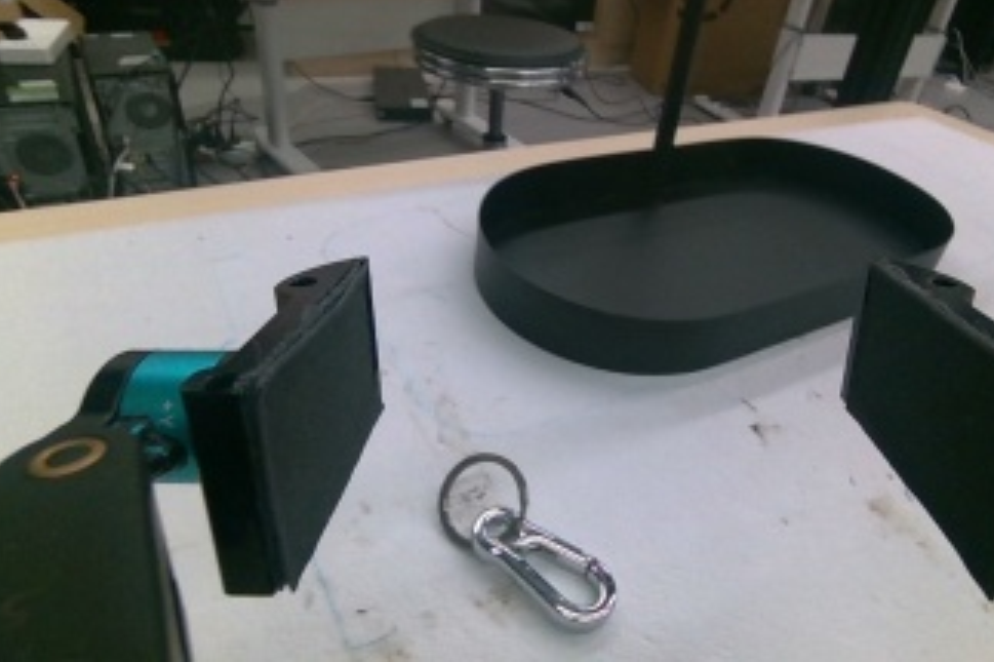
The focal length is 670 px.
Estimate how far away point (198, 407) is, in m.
0.07
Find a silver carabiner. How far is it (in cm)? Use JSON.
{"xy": [512, 537], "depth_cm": 21.3}
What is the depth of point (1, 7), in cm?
169.6
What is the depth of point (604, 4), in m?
2.79
